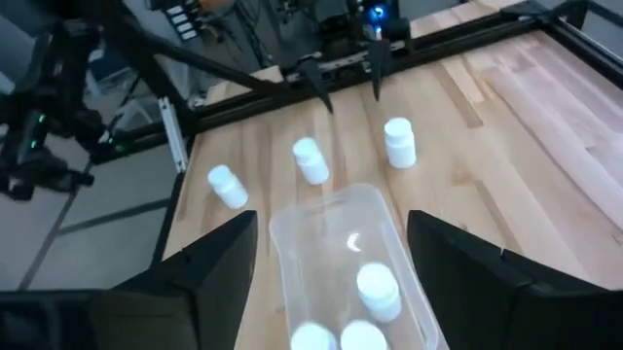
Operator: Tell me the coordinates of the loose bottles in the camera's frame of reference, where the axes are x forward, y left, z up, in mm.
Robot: [434, -122, 47]
